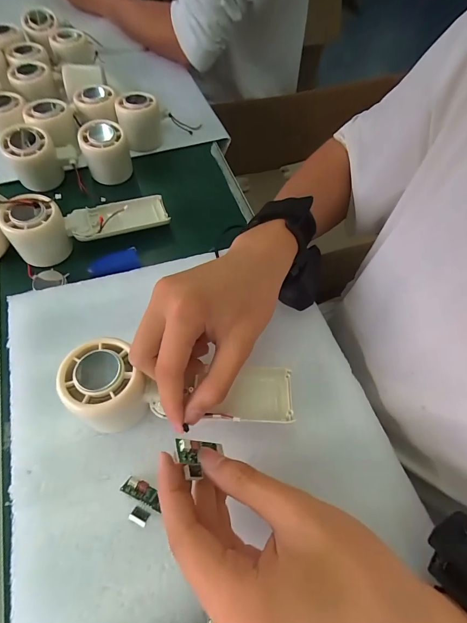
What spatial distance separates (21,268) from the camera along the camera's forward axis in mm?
357

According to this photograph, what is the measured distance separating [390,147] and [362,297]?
0.406 feet

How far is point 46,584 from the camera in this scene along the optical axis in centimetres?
20.1

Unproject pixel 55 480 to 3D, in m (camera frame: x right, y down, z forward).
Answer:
(-0.126, 0.120, 0.230)

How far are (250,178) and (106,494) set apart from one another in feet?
2.520

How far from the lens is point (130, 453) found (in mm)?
242

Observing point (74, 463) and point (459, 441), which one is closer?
point (459, 441)

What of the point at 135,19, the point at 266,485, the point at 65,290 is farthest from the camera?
the point at 135,19

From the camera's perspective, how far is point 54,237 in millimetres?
334

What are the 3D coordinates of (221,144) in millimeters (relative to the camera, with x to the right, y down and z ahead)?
(-18, -256, 497)

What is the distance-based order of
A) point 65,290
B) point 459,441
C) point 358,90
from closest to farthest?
point 459,441 → point 65,290 → point 358,90

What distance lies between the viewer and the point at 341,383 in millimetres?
284

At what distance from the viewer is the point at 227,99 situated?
0.818 m

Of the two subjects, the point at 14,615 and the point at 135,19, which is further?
the point at 135,19

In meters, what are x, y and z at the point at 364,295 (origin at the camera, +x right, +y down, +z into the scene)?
(0.118, -0.014, 0.294)

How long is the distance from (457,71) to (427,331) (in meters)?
0.152

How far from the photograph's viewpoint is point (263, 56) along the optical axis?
71.4 cm

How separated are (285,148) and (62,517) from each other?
807mm

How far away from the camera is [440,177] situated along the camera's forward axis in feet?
0.675

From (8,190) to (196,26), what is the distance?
0.407m

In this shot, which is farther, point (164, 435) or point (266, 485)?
point (164, 435)

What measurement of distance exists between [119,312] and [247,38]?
2.013 ft

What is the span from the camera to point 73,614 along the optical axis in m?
0.194
